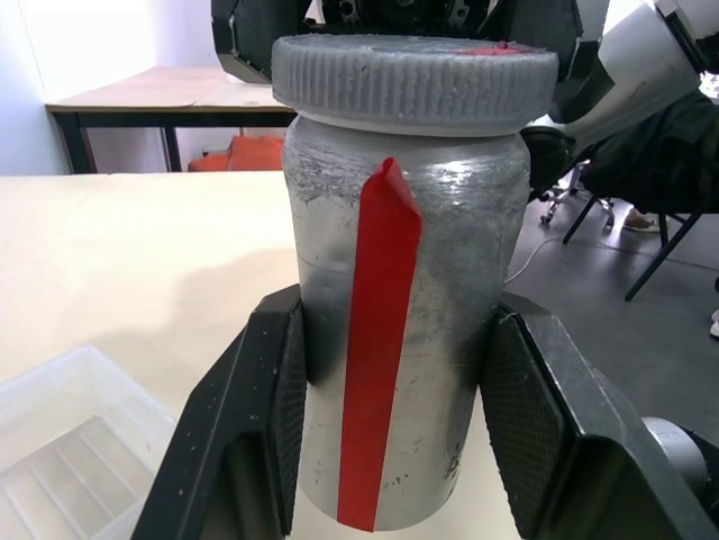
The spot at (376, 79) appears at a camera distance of 60 mm.
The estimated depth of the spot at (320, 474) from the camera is 98 mm.
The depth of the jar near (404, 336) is 76 mm.
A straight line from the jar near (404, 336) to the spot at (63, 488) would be 273 mm long.
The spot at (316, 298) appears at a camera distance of 80 mm.
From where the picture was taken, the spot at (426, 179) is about 65 mm away.
